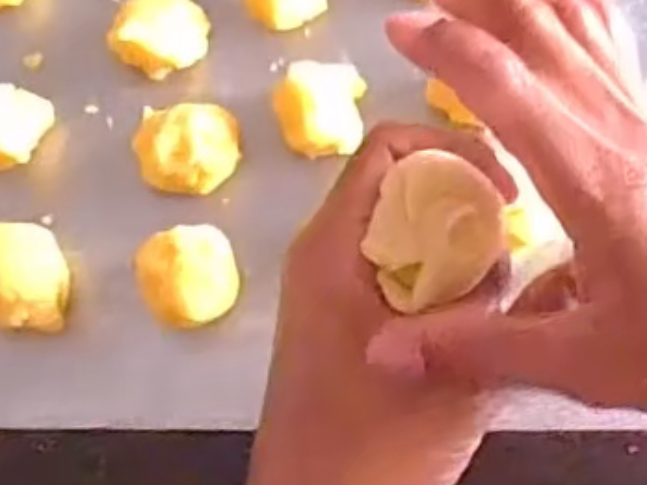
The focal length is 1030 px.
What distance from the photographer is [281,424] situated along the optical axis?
0.922 feet

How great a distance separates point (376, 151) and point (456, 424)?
78mm

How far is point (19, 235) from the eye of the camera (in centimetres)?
35.9

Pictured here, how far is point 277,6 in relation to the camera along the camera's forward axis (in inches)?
14.91

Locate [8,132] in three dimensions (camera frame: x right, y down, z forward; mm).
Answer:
(-110, -39, 372)

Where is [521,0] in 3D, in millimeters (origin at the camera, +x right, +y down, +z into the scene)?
(46, -56, 234)

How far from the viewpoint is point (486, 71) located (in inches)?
8.79

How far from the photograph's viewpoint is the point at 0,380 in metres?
0.367

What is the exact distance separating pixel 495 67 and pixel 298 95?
0.137 meters

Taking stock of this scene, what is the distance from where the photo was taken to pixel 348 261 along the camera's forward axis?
0.278 m

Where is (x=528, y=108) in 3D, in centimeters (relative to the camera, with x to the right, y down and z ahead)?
(4.5, -3.0, 22.3)

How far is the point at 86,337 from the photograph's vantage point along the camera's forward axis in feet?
1.203

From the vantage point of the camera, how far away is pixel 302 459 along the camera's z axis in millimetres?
275

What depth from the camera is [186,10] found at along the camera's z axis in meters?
0.380

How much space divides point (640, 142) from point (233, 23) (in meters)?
0.209
